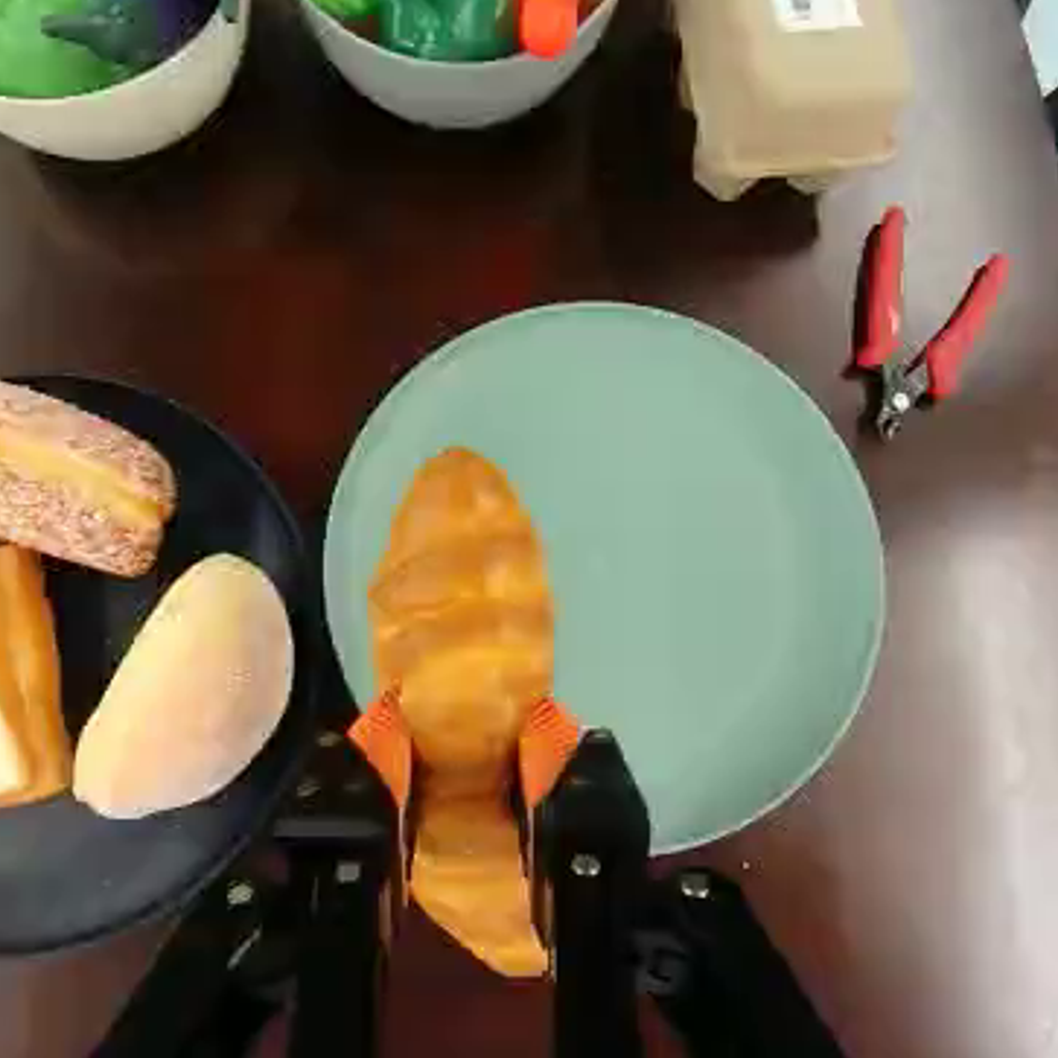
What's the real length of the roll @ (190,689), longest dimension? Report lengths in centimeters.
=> Approx. 11.0 cm
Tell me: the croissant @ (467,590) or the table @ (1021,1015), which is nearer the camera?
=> The croissant
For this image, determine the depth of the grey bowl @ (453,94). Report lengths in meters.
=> Approx. 0.324 m
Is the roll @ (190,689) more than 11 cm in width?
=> No
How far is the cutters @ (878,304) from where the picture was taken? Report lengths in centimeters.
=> Approx. 35.4 cm
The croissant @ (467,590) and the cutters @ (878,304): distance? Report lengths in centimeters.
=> Approx. 31.7 cm
